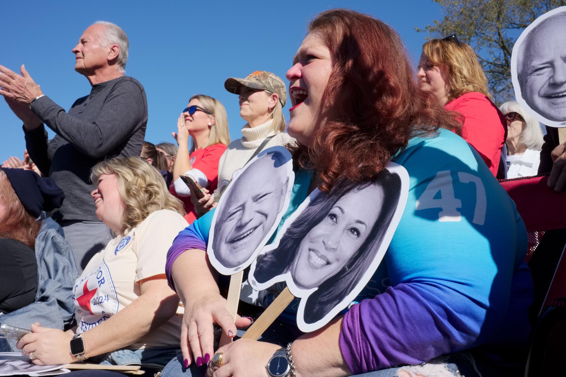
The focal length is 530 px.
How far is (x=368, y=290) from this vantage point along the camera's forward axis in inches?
57.8

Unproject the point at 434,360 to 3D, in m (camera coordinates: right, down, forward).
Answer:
(0.36, 0.41, 1.26)

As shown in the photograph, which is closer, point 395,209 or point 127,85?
point 395,209

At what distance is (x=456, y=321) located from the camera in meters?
1.21

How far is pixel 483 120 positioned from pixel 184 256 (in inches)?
71.1

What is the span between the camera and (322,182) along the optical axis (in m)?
1.63

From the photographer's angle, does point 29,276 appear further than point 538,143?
No

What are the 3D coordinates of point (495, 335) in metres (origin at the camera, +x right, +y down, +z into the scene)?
(0.55, 0.38, 1.36)

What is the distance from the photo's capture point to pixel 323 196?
1576 mm

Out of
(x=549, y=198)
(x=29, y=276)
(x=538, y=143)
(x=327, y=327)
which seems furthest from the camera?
(x=538, y=143)

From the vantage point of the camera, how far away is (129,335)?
2320mm

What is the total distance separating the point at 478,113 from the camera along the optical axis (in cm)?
283

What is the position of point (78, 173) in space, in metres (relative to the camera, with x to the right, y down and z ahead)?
(-1.38, -0.10, 3.57)

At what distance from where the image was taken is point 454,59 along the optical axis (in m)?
3.12

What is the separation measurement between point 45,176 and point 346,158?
3.70 meters

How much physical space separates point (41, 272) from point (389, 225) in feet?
8.64

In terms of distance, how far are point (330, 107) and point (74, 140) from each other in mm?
2118

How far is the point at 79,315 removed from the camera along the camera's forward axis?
2.71 metres

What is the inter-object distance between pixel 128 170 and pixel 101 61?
1.20 metres

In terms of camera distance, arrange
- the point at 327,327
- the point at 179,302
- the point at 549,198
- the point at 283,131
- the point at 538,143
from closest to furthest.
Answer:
the point at 327,327 < the point at 549,198 < the point at 179,302 < the point at 283,131 < the point at 538,143

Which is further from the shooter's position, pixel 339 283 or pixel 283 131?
pixel 283 131

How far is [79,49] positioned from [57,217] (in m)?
1.24

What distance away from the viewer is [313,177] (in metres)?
1.85
